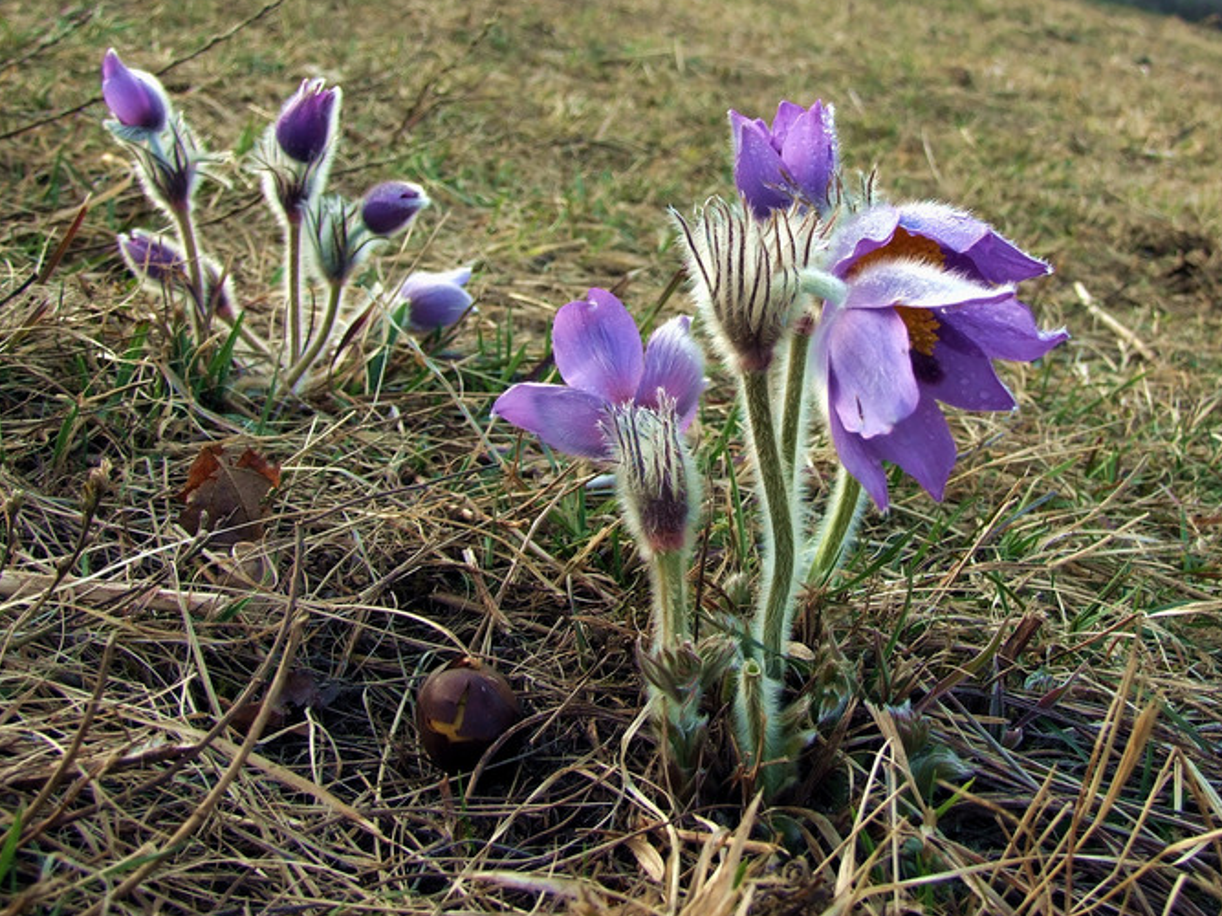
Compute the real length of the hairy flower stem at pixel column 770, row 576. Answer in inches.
3.3
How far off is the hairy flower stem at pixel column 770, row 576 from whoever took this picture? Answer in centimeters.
26.1
